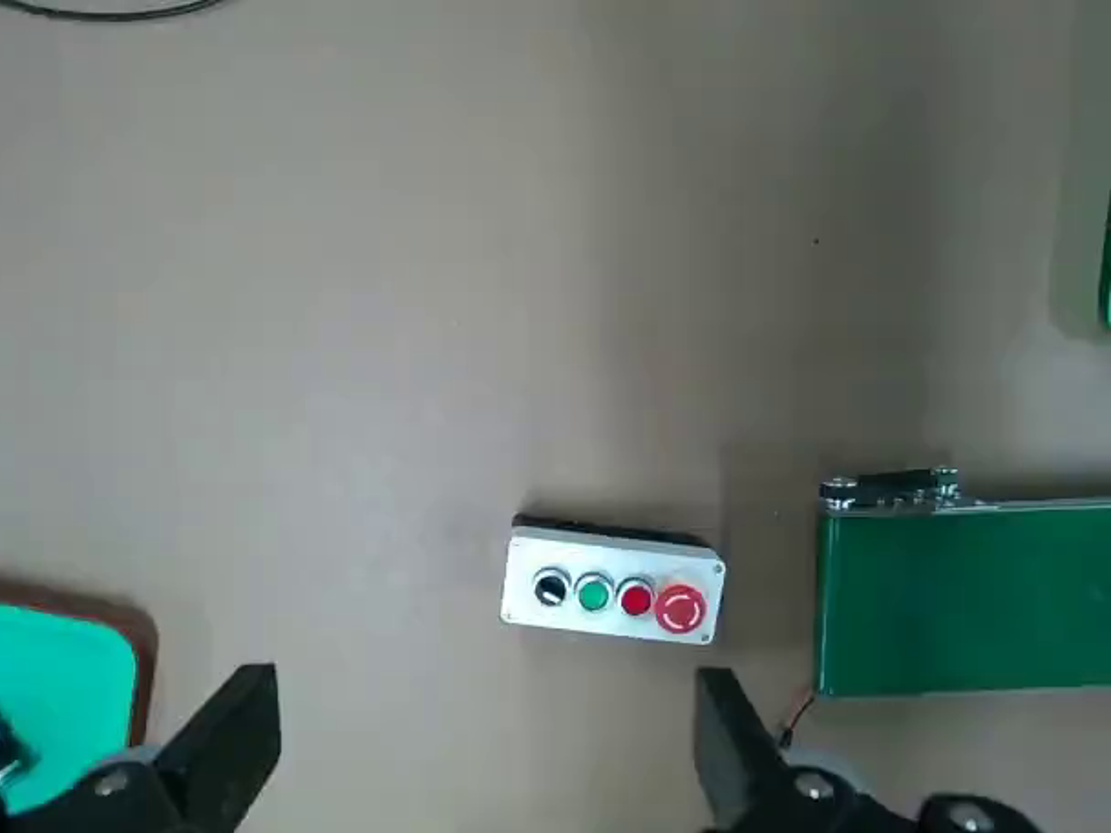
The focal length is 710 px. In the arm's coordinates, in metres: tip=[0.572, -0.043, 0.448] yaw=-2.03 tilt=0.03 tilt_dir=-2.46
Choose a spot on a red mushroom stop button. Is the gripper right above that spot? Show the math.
Red mushroom stop button: at (682, 607)
Going straight down, the gripper lands at: (513, 434)
Error right in the image ≈ 0.128 m
Error up in the image ≈ -0.124 m
Image right, in the arm's axes = (cos(yaw), sin(yaw)) = (cos(-2.03), sin(-2.03)) = (-0.443, -0.896)
Image up, in the arm's axes = (-sin(yaw), cos(yaw)) = (0.896, -0.443)
Move = error right · image right + error up · image up = 0.128 · (-0.443, -0.896) + (-0.124) · (0.896, -0.443) = (-0.168, -0.060) m
Goal = tip + move = (0.572, -0.043) + (-0.168, -0.060) = (0.404, -0.103) m
Distance to move = √((-0.168)² + (-0.060)²) = 0.178 m
Lined up (within 0.02 m)? 0.178 ≥ 0.02, so no
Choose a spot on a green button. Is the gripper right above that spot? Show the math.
Green button: at (592, 592)
Going straight down, the gripper lands at: (513, 434)
Error right in the image ≈ 0.060 m
Error up in the image ≈ -0.115 m
Image right, in the arm's axes = (cos(yaw), sin(yaw)) = (cos(-2.03), sin(-2.03)) = (-0.443, -0.896)
Image up, in the arm's axes = (-sin(yaw), cos(yaw)) = (0.896, -0.443)
Move = error right · image right + error up · image up = 0.060 · (-0.443, -0.896) + (-0.115) · (0.896, -0.443) = (-0.130, -0.003) m
Goal = tip + move = (0.572, -0.043) + (-0.130, -0.003) = (0.442, -0.046) m
Distance to move = √((-0.130)² + (-0.003)²) = 0.130 m
Lined up (within 0.02 m)? 0.130 ≥ 0.02, so no
